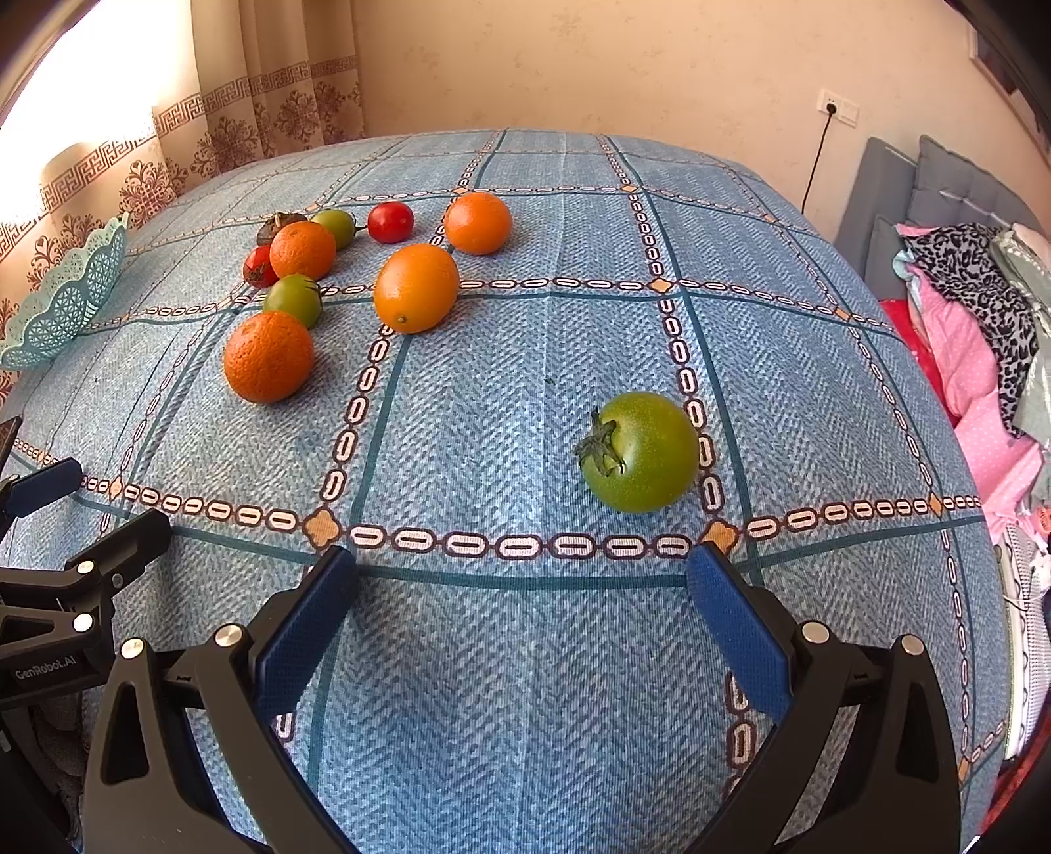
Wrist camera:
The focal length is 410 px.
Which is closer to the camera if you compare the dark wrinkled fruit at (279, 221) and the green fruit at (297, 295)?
green fruit

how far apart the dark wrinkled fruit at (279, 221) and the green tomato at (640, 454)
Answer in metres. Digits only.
0.268

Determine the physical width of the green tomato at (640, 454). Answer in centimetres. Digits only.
3.3

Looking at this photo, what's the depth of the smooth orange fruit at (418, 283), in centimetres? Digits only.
15.0

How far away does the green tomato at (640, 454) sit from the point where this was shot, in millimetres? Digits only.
100

